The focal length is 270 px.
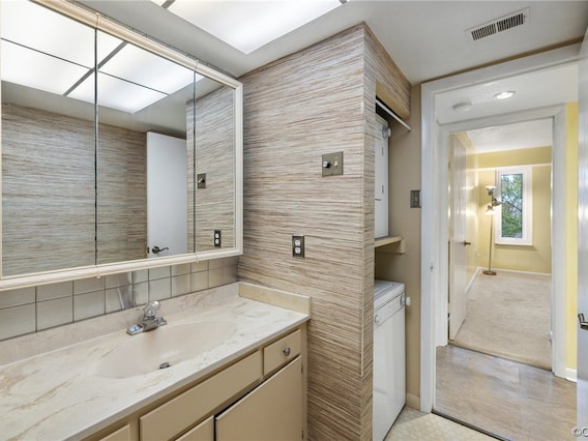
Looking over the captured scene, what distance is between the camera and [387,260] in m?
1.90

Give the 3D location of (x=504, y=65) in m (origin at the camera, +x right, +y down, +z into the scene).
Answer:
(1.18, -0.86, 1.48)

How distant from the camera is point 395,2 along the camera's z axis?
1062 mm

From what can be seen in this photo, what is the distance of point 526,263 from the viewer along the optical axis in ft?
17.4

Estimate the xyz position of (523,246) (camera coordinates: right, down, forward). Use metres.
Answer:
(4.61, 0.53, 5.31)

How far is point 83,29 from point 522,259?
7057 millimetres

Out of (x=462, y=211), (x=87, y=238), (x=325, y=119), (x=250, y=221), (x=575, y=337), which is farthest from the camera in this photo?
(x=462, y=211)

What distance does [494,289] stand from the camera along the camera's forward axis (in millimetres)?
4473

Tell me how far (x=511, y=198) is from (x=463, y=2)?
223 inches

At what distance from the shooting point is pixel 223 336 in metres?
1.22

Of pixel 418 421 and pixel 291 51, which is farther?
pixel 418 421

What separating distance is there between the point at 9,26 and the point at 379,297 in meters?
1.84

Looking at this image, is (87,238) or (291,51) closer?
(87,238)

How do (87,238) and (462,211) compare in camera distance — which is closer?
(87,238)

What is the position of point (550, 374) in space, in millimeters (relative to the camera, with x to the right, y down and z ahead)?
(2075, 1244, 2135)

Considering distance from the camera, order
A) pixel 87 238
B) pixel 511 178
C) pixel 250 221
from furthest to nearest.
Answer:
pixel 511 178
pixel 250 221
pixel 87 238

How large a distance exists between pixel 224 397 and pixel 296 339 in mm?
430

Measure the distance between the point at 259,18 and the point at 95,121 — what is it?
0.82m

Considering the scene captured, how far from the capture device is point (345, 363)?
1.27 meters

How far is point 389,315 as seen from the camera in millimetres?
1593

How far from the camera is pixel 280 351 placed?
1193 mm

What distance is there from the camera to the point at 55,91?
1033 millimetres

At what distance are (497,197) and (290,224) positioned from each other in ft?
18.8
